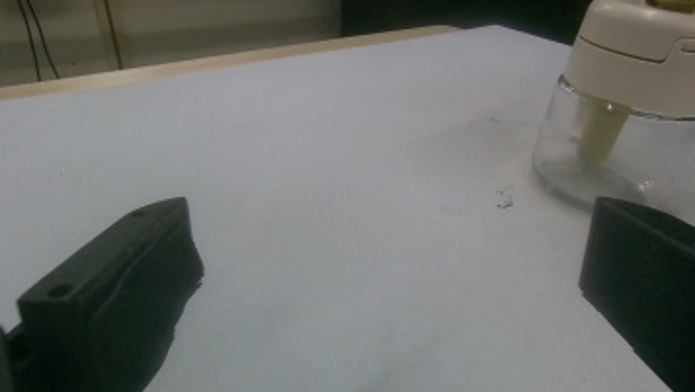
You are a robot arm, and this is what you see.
Along the camera's viewing axis, the jar at <637, 100> is 22.5 cm out.
For point <338, 281> versus point <28, 182>, the deeper object is point <28, 182>.
For point <122, 80> versus point <237, 320>, the deeper object is point <122, 80>.
Comparing how far point <674, 116> and point <604, 353> are from the camera, the farther is point <674, 116>.
Point <63, 252> has a depth from the camera of 20.1 cm.
